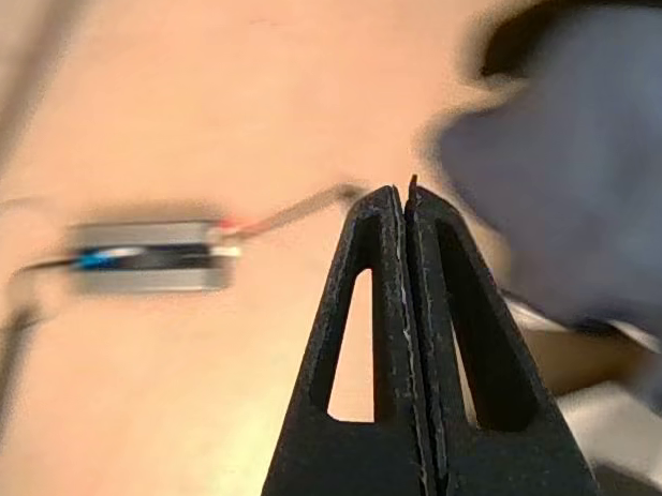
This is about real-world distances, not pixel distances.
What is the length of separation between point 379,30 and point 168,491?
74.1cm

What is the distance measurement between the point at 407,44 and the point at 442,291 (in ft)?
3.15

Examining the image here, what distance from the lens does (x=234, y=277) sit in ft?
3.41

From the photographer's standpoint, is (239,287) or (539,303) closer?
(539,303)

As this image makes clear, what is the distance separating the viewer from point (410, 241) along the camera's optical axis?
10.6 centimetres

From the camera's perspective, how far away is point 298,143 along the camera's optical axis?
3.348 feet

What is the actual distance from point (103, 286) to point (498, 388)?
103.1 centimetres

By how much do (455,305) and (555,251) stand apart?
415 mm

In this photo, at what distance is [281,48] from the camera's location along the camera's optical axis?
1.03m

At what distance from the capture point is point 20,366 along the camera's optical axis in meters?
1.09

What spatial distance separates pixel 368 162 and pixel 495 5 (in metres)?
0.29

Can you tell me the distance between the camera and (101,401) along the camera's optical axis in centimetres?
106.4

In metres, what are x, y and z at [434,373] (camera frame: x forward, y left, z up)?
(0.086, -0.013, -0.015)

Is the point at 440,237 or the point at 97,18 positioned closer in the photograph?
the point at 440,237

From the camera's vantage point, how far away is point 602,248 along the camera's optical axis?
1.503 ft

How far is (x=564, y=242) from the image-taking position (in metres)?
0.48

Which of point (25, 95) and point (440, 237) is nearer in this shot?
point (440, 237)

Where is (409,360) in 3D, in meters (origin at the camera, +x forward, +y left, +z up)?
(0.089, -0.010, -0.014)

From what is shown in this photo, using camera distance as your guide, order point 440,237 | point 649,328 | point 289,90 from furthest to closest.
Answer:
point 289,90, point 649,328, point 440,237

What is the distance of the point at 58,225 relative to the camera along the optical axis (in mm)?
1084

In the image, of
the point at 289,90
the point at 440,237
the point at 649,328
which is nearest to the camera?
the point at 440,237

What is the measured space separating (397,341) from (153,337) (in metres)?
1.02

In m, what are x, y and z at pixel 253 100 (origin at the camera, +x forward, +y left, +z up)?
(1.031, 0.114, 0.219)
